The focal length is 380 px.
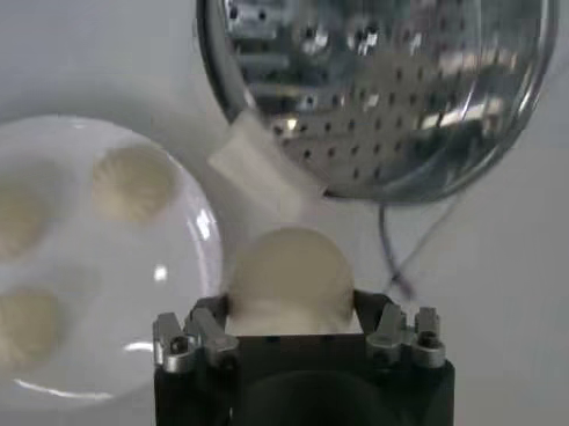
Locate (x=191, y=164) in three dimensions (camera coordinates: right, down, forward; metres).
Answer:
(-0.111, -0.057, 0.457)

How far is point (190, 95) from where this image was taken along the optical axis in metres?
0.446

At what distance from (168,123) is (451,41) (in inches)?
12.32

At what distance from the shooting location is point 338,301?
0.229m

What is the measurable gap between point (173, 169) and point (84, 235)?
0.407ft

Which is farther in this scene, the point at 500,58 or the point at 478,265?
the point at 478,265

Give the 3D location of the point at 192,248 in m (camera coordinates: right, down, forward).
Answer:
(-0.110, 0.042, 0.456)

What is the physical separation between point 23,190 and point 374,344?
40.0 cm

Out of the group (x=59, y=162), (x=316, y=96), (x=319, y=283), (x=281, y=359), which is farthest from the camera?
(x=59, y=162)

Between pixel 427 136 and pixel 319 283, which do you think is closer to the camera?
pixel 319 283

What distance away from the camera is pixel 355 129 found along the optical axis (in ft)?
1.176

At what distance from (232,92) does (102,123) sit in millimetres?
175

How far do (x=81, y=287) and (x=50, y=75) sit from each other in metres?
0.231

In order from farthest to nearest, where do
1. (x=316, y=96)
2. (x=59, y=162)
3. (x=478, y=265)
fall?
(x=478, y=265)
(x=59, y=162)
(x=316, y=96)

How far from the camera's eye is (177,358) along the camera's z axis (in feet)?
0.457

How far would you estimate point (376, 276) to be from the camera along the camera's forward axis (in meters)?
0.564

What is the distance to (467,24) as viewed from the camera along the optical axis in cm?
38.3

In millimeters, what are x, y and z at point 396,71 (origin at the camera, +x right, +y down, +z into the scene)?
(106, -134, 363)

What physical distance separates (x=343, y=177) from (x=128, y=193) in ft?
0.764

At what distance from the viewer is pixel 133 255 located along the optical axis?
44.3 cm

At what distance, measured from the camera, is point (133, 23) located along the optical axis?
416mm

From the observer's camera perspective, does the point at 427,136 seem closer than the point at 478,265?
Yes

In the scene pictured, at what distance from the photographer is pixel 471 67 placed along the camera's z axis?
0.381 meters
